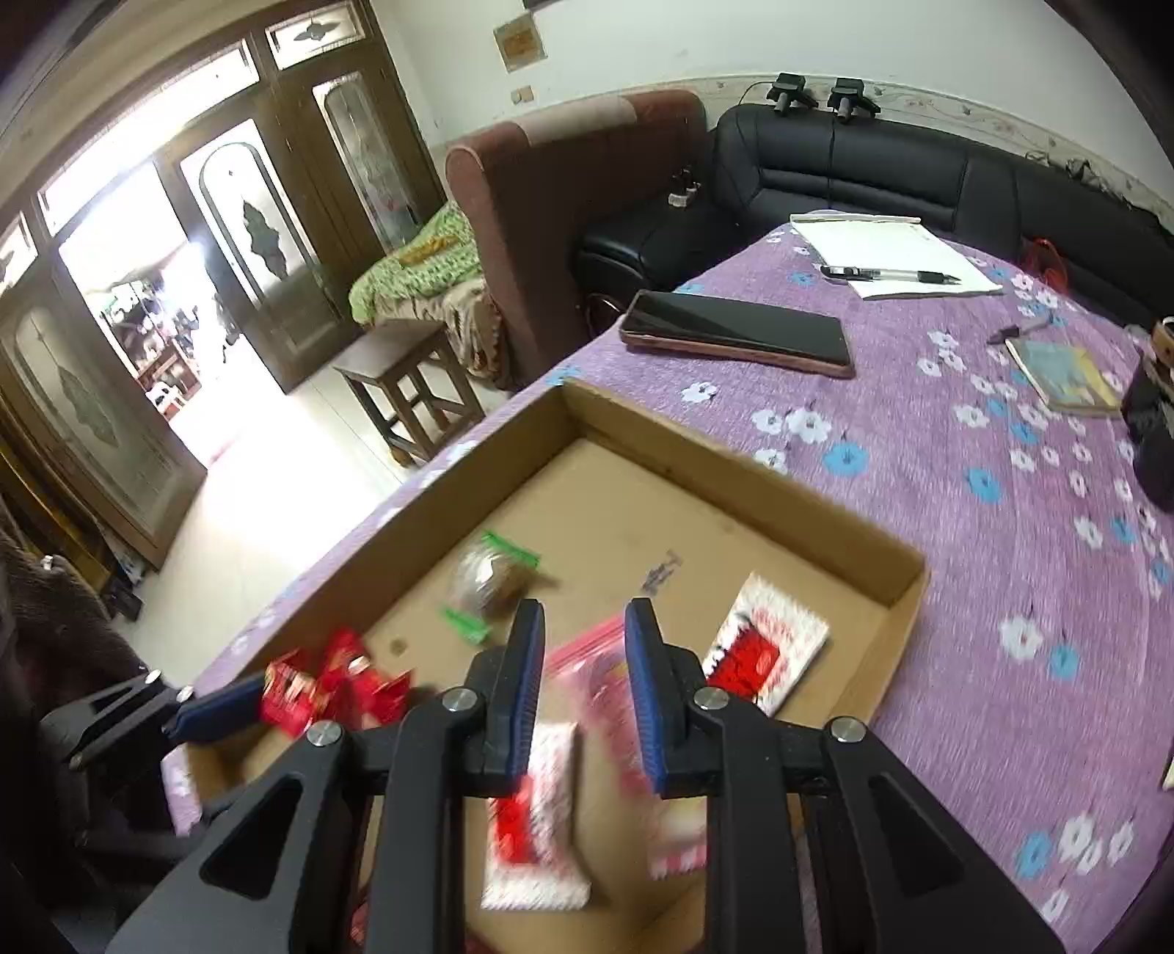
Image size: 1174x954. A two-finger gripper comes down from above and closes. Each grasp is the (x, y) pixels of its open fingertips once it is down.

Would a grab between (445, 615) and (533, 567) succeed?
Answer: No

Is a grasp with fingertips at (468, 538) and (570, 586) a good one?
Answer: Yes

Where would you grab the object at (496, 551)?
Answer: [[448, 556], [539, 633]]

